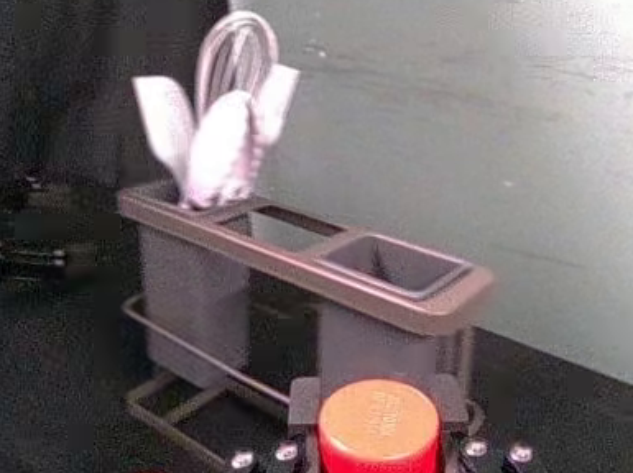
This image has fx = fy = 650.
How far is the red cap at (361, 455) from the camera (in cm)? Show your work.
Physical size ≈ 2.4 cm
Opposite edges: (319, 455), (439, 455)
Size in pixels = 439 - 319 = 120 px
Distance = focal length * physical size / size in pixels = 650 * 2.4 / 120 = 13.0 cm
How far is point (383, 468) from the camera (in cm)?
12.6
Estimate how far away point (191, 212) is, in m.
0.376
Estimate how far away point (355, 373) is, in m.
0.321
